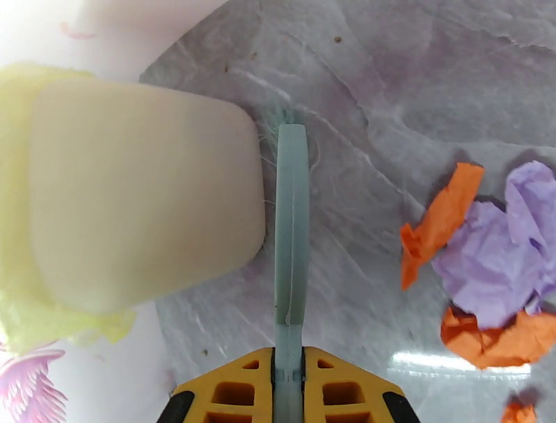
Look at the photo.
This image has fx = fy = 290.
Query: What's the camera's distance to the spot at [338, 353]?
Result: 10.3 inches
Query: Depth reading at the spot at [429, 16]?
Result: 6.7 inches
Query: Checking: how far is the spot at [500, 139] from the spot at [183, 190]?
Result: 9.4 inches
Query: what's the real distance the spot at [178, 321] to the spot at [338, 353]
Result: 12.6 inches
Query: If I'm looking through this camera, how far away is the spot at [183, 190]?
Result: 8.5 inches
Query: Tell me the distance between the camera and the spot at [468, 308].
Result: 6.4 inches
